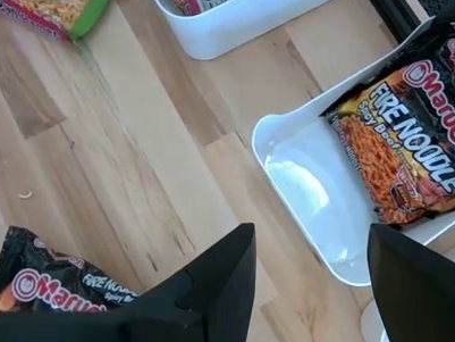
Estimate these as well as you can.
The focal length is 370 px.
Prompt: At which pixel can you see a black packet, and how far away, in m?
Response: x=439, y=124, 0.269 m

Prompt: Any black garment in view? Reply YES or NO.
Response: NO

